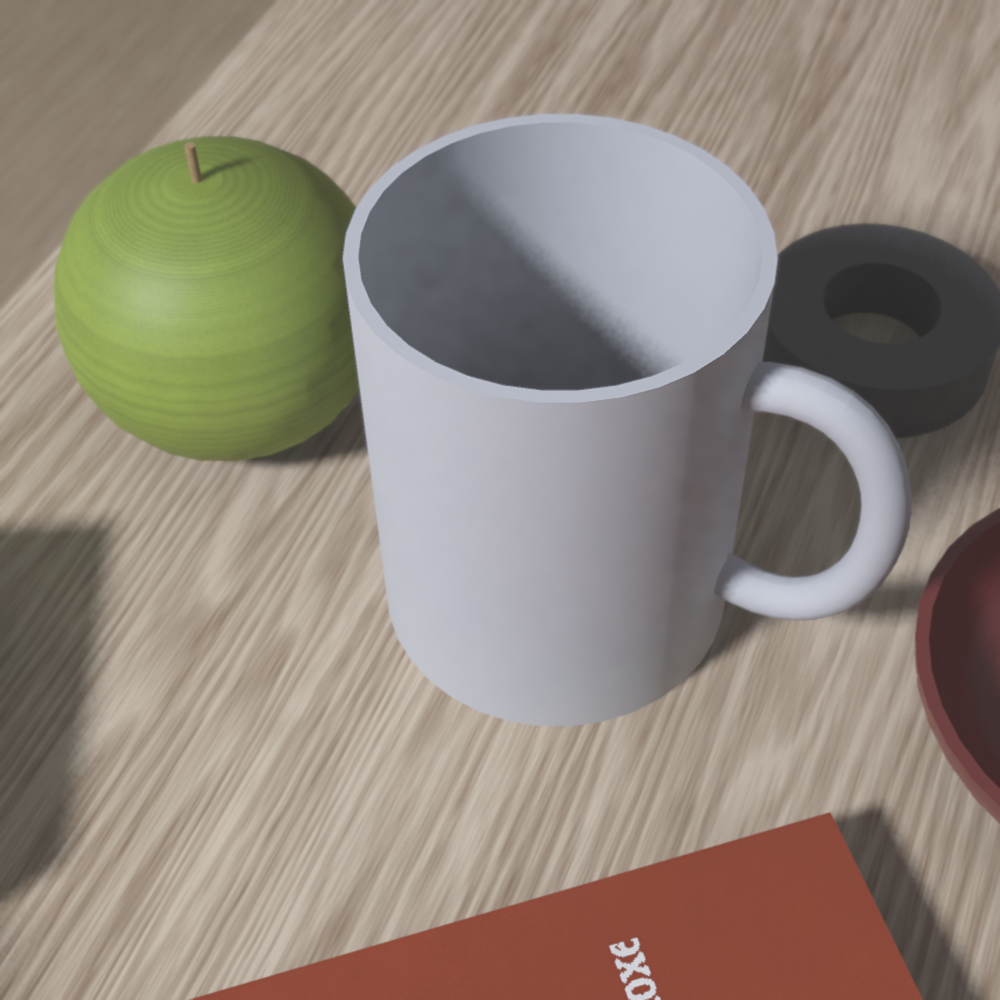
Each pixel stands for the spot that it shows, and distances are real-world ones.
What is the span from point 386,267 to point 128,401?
8.4 centimetres

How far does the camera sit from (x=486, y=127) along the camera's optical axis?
1.070 feet

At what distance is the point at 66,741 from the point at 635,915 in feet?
0.459

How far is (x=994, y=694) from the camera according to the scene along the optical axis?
0.356 m

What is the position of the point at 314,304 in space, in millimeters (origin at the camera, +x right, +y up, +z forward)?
(-44, 47, 367)

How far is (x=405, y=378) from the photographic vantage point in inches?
11.29

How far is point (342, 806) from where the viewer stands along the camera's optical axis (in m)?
0.347

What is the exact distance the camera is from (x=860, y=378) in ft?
1.320

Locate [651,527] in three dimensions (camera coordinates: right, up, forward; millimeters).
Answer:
(30, -5, 308)

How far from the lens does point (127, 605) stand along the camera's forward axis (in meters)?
0.384

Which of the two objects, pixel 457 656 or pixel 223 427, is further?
pixel 223 427

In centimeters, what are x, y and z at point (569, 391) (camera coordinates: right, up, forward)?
(1.2, 1.9, 27.6)

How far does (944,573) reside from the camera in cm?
34.9

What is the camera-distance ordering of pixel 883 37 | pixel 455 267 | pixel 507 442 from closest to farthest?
1. pixel 507 442
2. pixel 455 267
3. pixel 883 37

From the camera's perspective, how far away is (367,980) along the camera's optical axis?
11.96 inches

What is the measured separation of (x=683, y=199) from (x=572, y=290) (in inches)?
1.72

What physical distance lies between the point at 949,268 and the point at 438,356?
0.513 ft

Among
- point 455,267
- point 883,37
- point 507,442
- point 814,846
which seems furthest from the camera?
point 883,37

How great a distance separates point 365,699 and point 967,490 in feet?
0.544

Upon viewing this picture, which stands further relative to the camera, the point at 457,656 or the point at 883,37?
the point at 883,37

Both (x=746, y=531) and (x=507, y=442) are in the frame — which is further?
(x=746, y=531)

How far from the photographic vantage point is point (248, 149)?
1.245 feet

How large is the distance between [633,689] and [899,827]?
0.216ft
